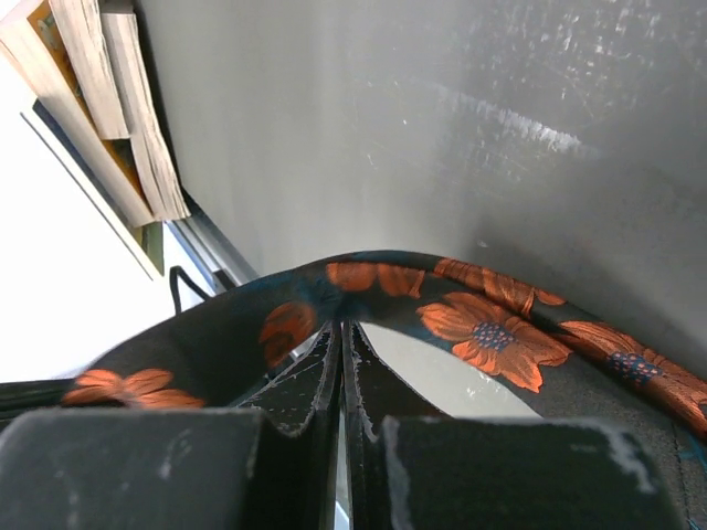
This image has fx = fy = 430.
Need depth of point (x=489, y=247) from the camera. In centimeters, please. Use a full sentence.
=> Point (x=489, y=247) has a depth from the camera of 14.0 cm.
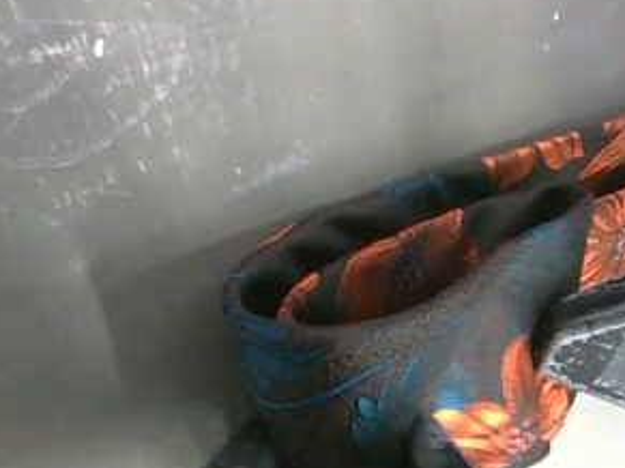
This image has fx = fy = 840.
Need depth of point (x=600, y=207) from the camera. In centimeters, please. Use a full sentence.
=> Point (x=600, y=207) has a depth from the camera of 19.0 cm.
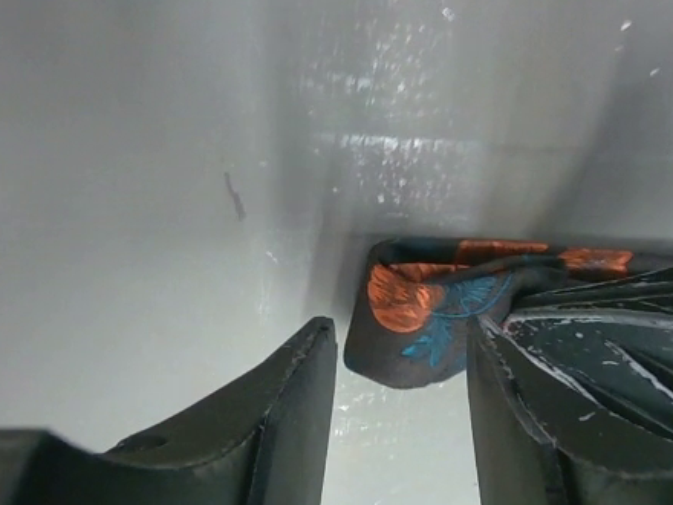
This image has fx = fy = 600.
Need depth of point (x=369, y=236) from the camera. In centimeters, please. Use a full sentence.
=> Point (x=369, y=236) has a depth from the camera of 18.5 cm.
